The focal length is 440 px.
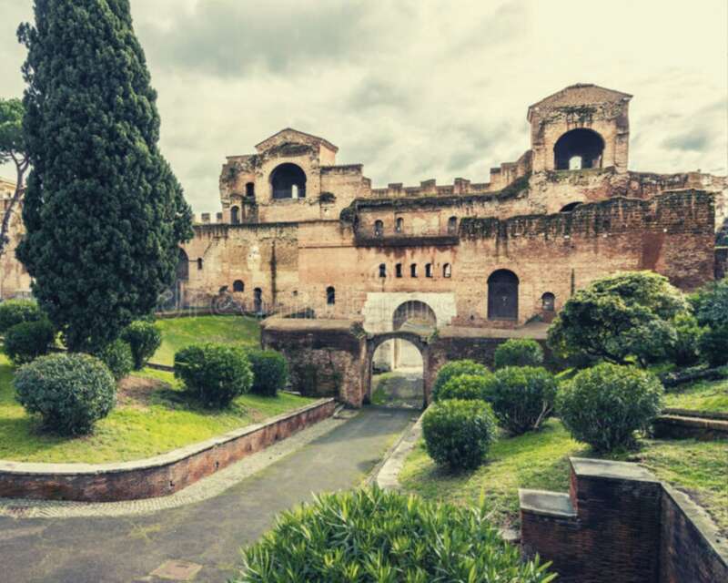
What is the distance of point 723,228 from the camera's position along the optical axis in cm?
3112

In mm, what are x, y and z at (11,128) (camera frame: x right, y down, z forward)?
(-15936, -7341, 19906)

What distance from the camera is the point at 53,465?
8477 mm

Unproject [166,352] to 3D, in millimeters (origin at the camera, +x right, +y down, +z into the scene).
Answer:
(-9120, 2830, 20297)

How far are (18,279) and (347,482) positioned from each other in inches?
1458

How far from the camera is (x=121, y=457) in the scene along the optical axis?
9.22m

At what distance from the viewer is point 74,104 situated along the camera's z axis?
11398 mm

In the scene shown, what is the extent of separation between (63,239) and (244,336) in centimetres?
1456

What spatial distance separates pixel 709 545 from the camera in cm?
414

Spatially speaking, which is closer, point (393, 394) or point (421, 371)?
point (393, 394)

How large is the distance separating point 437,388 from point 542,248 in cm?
1182

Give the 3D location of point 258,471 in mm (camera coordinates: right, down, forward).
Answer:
(-2703, 4622, 11328)

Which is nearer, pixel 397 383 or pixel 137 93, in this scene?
pixel 137 93

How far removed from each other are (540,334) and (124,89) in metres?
17.4

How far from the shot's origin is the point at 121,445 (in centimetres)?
970

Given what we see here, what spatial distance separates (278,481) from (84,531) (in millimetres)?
4271

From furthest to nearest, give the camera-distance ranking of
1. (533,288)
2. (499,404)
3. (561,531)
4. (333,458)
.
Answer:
(533,288) > (333,458) > (499,404) > (561,531)

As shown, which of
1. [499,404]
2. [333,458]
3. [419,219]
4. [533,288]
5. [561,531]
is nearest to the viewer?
[561,531]

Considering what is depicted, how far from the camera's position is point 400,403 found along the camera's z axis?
22266mm

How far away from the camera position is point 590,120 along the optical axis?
83.3 ft

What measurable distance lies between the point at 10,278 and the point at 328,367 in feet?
99.7

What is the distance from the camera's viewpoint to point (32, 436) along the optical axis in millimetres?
9391
